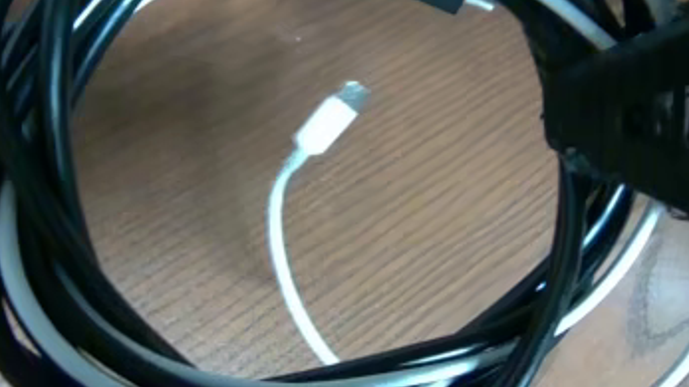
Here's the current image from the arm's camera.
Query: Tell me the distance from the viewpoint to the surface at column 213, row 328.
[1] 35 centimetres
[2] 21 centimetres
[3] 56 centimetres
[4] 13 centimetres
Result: [2] 21 centimetres
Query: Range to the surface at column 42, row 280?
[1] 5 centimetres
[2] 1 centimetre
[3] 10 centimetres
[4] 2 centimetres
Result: [3] 10 centimetres
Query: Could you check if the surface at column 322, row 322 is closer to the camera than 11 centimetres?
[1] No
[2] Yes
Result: [1] No
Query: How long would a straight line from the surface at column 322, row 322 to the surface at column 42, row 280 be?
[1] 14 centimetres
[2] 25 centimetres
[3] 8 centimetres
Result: [1] 14 centimetres
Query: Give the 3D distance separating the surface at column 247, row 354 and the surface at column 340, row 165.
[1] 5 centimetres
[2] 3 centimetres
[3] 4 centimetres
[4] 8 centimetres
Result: [4] 8 centimetres
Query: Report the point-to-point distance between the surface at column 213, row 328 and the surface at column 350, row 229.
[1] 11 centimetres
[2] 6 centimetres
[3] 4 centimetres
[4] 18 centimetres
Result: [2] 6 centimetres
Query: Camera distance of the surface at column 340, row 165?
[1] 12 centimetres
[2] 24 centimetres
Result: [2] 24 centimetres
